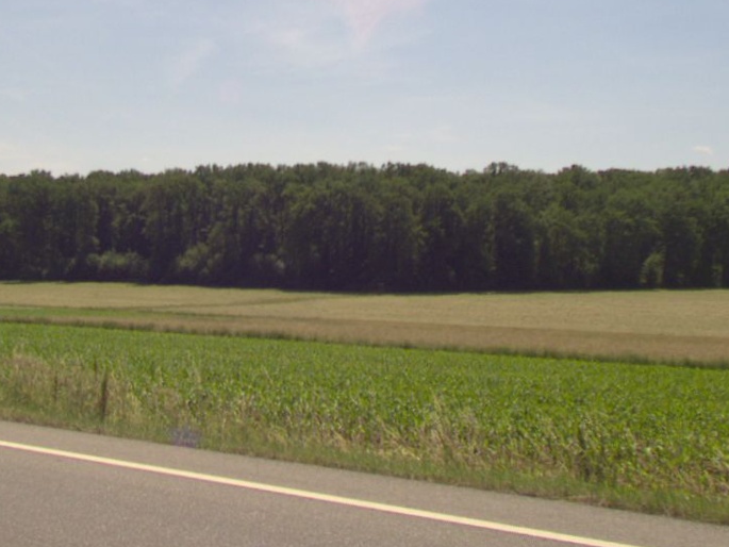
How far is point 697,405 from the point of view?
27.6 meters

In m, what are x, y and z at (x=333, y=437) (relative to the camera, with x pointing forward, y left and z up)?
(17.83, 0.54, -2.62)

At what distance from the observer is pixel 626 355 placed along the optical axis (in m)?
60.8

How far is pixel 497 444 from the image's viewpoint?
60.0ft

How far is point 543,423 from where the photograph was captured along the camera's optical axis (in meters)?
19.7

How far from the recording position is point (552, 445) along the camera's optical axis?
15.7 meters

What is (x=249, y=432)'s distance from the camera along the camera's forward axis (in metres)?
18.4

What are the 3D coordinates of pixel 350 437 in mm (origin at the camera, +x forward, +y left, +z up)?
(17469, 268, -2565)

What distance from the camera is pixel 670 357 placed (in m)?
59.6

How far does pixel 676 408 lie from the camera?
26.3 m

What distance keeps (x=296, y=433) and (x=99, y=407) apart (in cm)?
510

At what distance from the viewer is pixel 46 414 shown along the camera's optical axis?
11900 mm

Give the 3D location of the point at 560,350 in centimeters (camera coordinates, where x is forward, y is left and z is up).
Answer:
(6355, -1095, -418)
